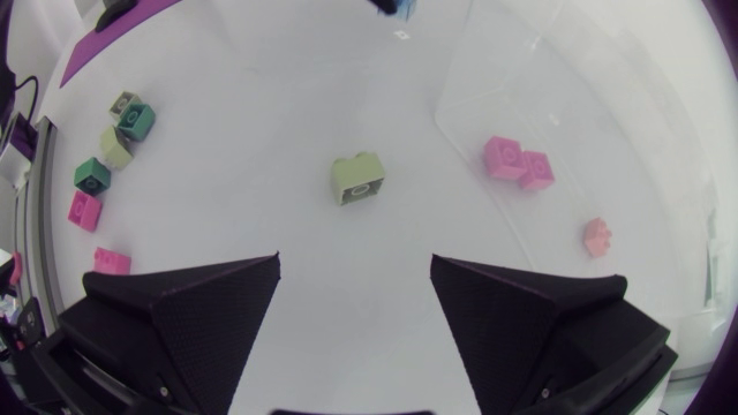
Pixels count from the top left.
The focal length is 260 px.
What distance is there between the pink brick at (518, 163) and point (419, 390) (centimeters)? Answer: 20.4 centimeters
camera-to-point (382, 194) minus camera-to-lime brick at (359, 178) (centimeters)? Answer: 3.1 centimeters
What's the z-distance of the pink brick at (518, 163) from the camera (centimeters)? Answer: 20.5 centimeters
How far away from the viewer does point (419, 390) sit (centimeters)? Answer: 14.2 centimeters
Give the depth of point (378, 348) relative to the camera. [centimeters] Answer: 15.3 centimeters
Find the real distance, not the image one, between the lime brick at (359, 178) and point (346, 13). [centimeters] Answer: 27.5 centimeters
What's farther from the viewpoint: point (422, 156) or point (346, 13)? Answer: point (346, 13)
